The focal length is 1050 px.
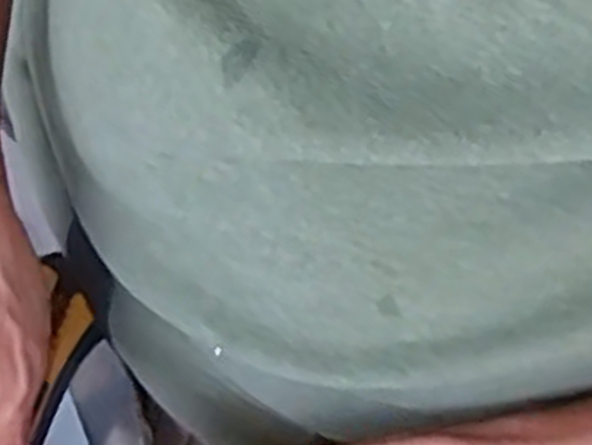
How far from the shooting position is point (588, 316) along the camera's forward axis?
0.265 m

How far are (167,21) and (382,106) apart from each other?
5.8 centimetres

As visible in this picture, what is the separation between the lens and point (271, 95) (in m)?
0.244

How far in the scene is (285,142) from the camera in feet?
0.799

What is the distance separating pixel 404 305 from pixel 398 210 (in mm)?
27

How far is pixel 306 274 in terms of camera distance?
0.904ft

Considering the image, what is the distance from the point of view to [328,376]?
0.291 meters

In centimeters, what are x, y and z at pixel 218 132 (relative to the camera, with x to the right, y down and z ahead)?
(-1.9, -2.2, 25.6)

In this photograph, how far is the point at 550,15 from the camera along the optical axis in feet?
0.729

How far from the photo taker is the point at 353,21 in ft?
0.804

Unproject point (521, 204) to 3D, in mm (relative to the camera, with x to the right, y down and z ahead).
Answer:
(51, -5, 247)

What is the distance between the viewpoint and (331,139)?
0.239 meters

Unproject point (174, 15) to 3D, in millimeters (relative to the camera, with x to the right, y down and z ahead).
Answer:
(-30, -50, 252)

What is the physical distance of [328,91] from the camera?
24.2 centimetres
